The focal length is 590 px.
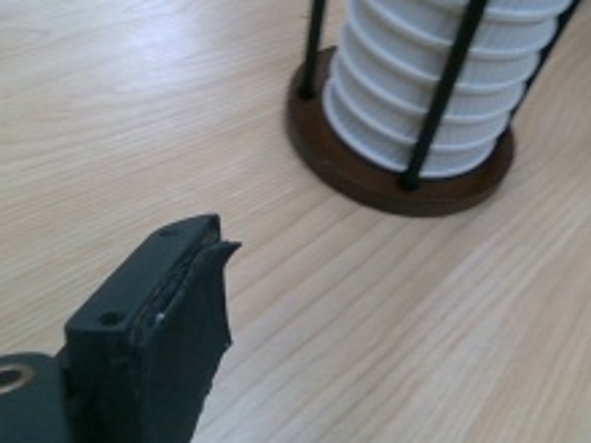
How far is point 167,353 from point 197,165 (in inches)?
6.73

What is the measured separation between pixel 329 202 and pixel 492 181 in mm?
72

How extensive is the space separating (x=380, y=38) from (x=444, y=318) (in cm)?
10.3

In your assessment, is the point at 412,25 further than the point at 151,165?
No

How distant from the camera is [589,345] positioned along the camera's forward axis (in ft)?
0.686

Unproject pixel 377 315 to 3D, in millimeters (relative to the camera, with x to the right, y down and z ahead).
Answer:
(29, 33, 206)

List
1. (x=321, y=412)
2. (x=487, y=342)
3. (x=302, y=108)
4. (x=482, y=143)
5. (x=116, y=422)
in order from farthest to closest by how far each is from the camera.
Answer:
(x=302, y=108) > (x=482, y=143) > (x=487, y=342) > (x=321, y=412) > (x=116, y=422)

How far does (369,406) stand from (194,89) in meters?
0.161

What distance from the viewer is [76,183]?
0.225 meters

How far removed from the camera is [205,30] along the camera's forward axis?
11.73 inches

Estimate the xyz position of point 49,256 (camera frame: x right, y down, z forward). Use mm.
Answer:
(-82, 12, 204)

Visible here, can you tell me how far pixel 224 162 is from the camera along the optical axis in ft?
0.795

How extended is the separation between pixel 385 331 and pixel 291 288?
0.036 metres

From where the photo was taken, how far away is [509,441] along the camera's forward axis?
182 millimetres

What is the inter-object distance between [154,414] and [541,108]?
0.938 feet

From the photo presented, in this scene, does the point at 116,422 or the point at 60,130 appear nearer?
the point at 116,422

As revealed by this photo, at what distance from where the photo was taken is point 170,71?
0.274 metres

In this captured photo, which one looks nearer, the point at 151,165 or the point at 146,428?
the point at 146,428

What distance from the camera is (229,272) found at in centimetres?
20.9

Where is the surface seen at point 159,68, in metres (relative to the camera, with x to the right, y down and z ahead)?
(-0.061, -0.070, 0.274)

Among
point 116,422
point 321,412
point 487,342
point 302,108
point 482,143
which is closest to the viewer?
point 116,422

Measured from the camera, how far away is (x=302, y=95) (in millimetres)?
257

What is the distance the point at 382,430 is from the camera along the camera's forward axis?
0.589 ft
